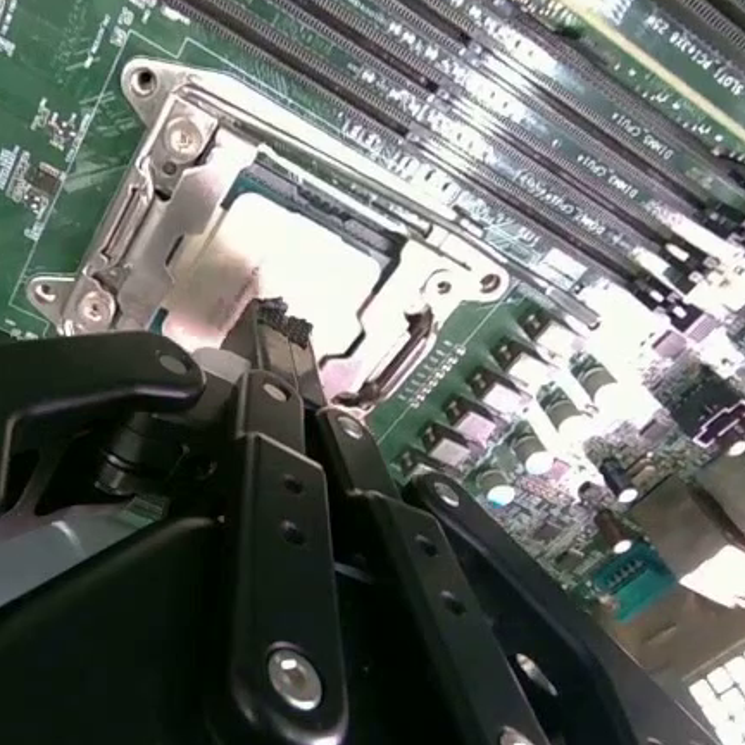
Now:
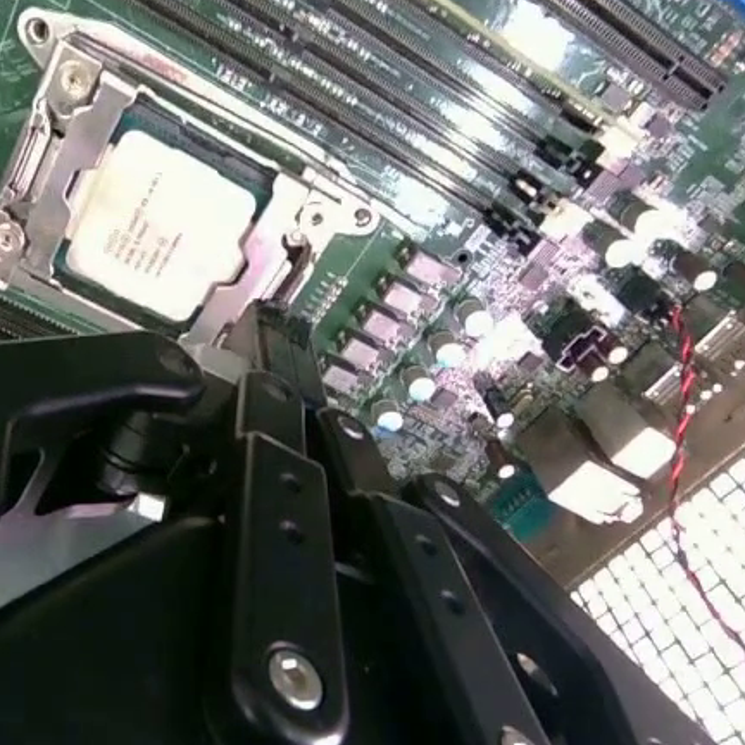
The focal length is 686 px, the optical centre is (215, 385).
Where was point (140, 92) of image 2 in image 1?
[260, 151]
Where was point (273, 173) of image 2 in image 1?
[400, 238]
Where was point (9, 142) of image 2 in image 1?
[101, 202]
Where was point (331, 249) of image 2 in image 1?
[454, 317]
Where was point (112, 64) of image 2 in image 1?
[228, 120]
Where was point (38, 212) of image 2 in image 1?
[133, 280]
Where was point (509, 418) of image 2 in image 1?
[632, 493]
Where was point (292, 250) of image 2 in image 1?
[411, 319]
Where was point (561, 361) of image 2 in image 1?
[699, 436]
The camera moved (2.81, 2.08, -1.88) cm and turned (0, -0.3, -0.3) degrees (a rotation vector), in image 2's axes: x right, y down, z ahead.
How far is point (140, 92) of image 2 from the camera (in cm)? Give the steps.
In image 1: (260, 151)
Lens distortion: small
Without the rotation = (260, 151) rotated by (0, 0.3, 0.3) degrees = (265, 151)
Shift in x = 265 - 140 = 125 px
Pixels from centre = 265 - 215 = 50 px
Depth = (focal length * move right - pixels from centre * move ahead) / shift = (686 * 2.81 - 50 * (-1.88)) / 125 = (1927.66 - (-94)) / 125 = 2021.66 / 125 = 16.2 cm
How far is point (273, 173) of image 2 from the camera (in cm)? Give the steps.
In image 1: (400, 238)
Lens distortion: small
Without the rotation = (400, 238) rotated by (0, 0.3, 0.3) degrees = (405, 239)
Shift in x = 405 - 273 = 132 px
Pixels from centre = 405 - 215 = 190 px
Depth = (focal length * move right - pixels from centre * move ahead) / shift = (686 * 2.81 - 190 * (-1.88)) / 132 = (1927.66 - (-357.2)) / 132 = 2284.86 / 132 = 17.3 cm
